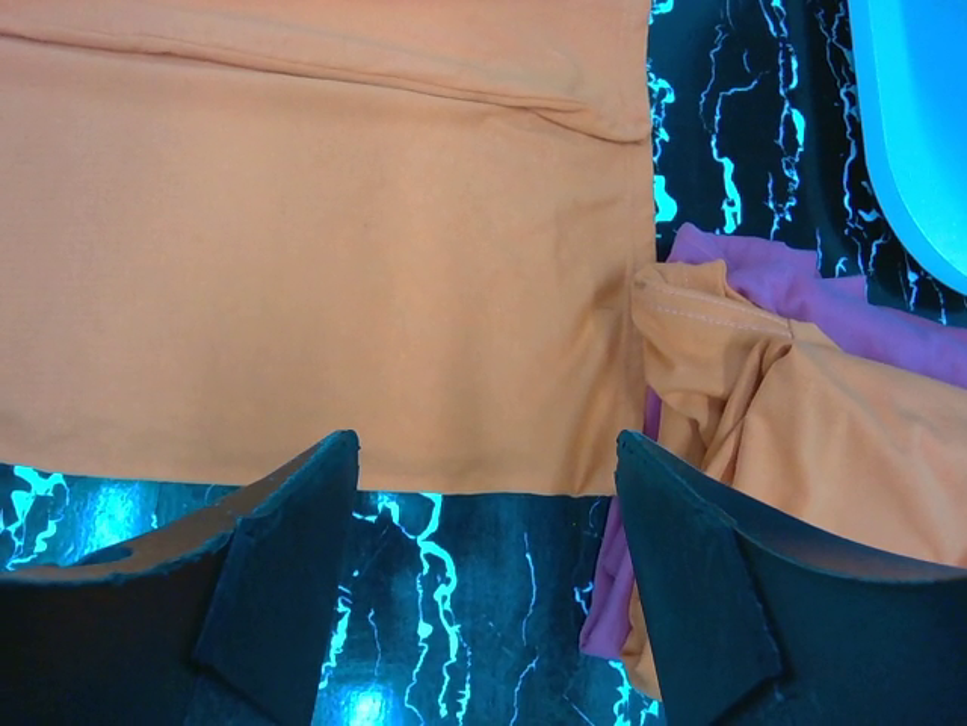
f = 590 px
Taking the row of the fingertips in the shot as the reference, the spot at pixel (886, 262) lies above it.
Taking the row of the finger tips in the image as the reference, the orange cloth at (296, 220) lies above it.
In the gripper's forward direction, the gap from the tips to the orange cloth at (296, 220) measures 0.173 m.
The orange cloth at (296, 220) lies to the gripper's left.
